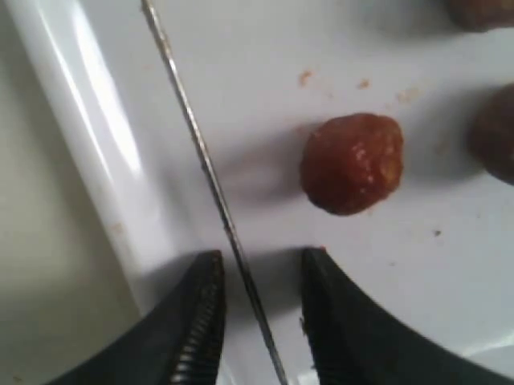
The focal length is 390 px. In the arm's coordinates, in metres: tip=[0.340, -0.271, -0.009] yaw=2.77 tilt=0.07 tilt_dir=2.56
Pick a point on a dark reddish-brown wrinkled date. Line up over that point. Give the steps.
Dark reddish-brown wrinkled date: at (352, 162)
Where the gripper would land: (260, 276)
Offset right in the picture ≈ 0.018 m
Offset up in the picture ≈ 0.044 m
Picture right, in the arm's axes = (cos(yaw), sin(yaw)) = (cos(2.77), sin(2.77)) = (-0.932, 0.363)
Picture up, in the arm's axes = (-sin(yaw), cos(yaw)) = (-0.363, -0.932)
Move = offset right · picture right + offset up · picture up = 0.018 · (-0.932, 0.363) + 0.044 · (-0.363, -0.932) = (-0.033, -0.034) m
Goal = tip + move = (0.340, -0.271) + (-0.033, -0.034) = (0.307, -0.305) m
Length of the move = √((-0.033)² + (-0.034)²) = 0.047 m
Lined up before moving (within 0.02 m)? 0.047 ≥ 0.02, so no
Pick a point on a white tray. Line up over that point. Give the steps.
White tray: at (243, 54)
Where the gripper would land: (260, 276)
Offset right in the picture ≈ -0.005 m
Offset up in the picture ≈ 0.065 m
Picture right, in the arm's axes = (cos(yaw), sin(yaw)) = (cos(2.77), sin(2.77)) = (-0.932, 0.363)
Picture up, in the arm's axes = (-sin(yaw), cos(yaw)) = (-0.363, -0.932)
Move = offset right · picture right + offset up · picture up = -0.005 · (-0.932, 0.363) + 0.065 · (-0.363, -0.932) = (-0.019, -0.062) m
Goal = tip + move = (0.340, -0.271) + (-0.019, -0.062) = (0.321, -0.333) m
Length of the move = √((-0.019)² + (-0.062)²) = 0.065 m
Lined up before moving (within 0.02 m)? 0.065 ≥ 0.02, so no
